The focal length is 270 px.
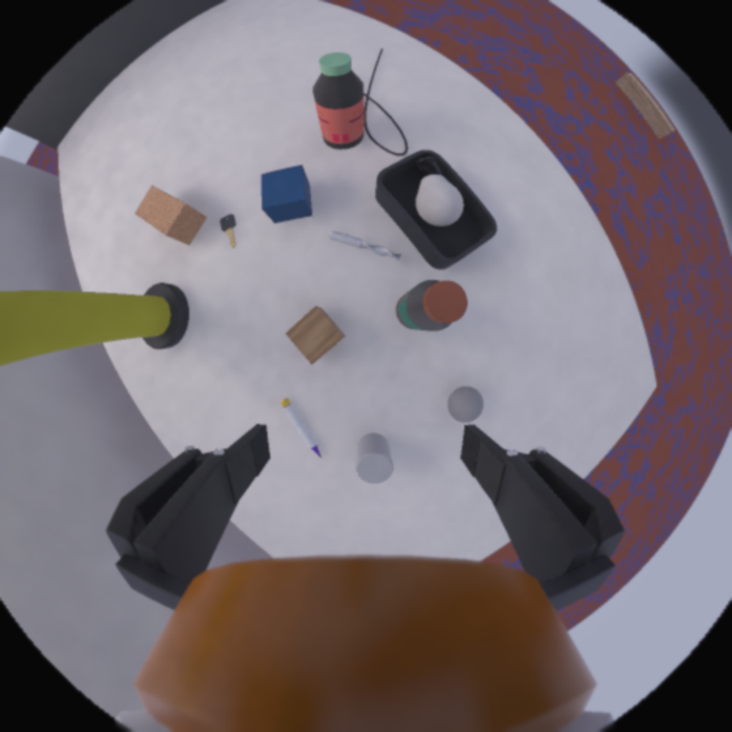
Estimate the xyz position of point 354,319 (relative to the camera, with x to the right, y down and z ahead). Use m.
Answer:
(-0.013, -0.052, 0.300)

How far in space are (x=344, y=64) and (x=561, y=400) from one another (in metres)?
0.481

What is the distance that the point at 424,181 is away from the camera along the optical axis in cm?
24.1

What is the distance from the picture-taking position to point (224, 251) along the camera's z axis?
0.285 metres

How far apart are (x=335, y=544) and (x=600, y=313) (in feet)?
1.788

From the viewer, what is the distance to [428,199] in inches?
9.24

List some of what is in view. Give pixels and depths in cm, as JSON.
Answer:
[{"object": "tray", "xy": [442, 237], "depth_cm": 28.3}, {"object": "cube", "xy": [315, 335], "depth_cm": 26.1}, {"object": "bottle", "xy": [437, 303], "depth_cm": 17.6}, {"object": "bulb", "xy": [437, 195], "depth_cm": 22.9}, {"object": "cylinder", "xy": [374, 459], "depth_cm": 26.7}, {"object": "ball", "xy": [465, 404], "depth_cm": 27.4}]

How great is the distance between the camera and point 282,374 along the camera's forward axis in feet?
1.013

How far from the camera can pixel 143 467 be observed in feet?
1.115

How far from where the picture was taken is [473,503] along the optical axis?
341mm

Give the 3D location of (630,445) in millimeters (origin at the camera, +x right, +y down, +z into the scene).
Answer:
(1618, 484, 1024)

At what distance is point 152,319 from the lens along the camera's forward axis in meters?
0.242

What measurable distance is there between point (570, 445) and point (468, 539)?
0.734ft

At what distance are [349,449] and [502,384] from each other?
0.210m

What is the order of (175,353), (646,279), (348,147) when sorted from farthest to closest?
1. (646,279)
2. (175,353)
3. (348,147)

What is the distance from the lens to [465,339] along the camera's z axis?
0.305 m

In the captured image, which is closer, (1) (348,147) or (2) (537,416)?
(1) (348,147)

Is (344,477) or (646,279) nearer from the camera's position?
(344,477)
